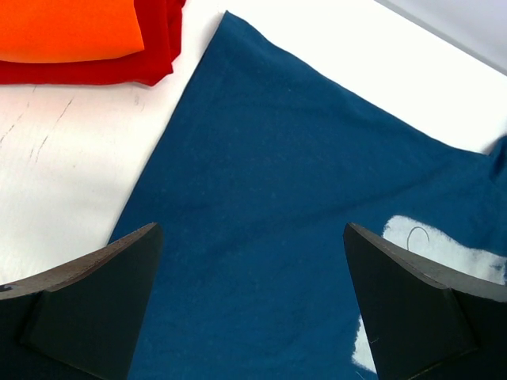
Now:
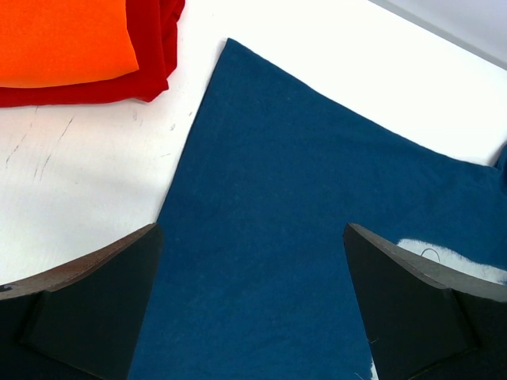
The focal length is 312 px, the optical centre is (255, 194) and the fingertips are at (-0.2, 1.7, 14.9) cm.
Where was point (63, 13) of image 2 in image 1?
out of view
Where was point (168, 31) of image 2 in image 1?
[173, 15]
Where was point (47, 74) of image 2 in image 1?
[49, 49]
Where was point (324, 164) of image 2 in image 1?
[319, 135]
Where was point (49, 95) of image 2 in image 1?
[49, 72]
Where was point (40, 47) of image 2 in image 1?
[43, 18]
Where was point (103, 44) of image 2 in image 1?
[108, 20]
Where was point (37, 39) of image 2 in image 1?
[40, 9]
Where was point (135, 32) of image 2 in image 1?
[141, 9]
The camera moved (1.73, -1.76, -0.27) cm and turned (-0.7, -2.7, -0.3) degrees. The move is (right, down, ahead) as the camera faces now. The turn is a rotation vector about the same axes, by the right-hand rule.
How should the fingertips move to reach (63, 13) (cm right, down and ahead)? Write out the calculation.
Match in image 1: out of view, so can't triangulate
Estimated depth ≈ 21.2 cm
Right of the camera ≈ -13.2 cm
Down from the camera ≈ -12.5 cm
From the fingertips = (right, down, depth) - fingertips = (-13.2, -12.5, 21.2) - (-0.2, 1.7, 14.9) = (-13.0, -14.2, 6.3) cm
Would the fingertips close on that exact spot? no
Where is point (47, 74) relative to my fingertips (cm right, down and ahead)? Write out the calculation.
Match in image 1: (49, 49)
Lens distortion: small
Without the rotation = (49, 49) rotated by (0.7, 2.7, 0.3) degrees = (69, 48)
Disparity in y = 48 - 74 = -26 px
Pixels from centre = 48 - 194 = -146 px
Depth = (focal length * move down - pixels from centre * move ahead) / disparity = (312 * (-1.76) - (-146) * (-0.27)) / (-26) = (-549.12 - 39.42) / (-26) = -588.54 / (-26) = 22.6 cm
Right of the camera ≈ -15.2 cm
Down from the camera ≈ -8.8 cm
From the fingertips = (right, down, depth) - fingertips = (-15.2, -8.8, 22.6) - (-0.2, 1.7, 14.9) = (-15.0, -10.5, 7.7) cm
Would the fingertips close on that exact spot? no
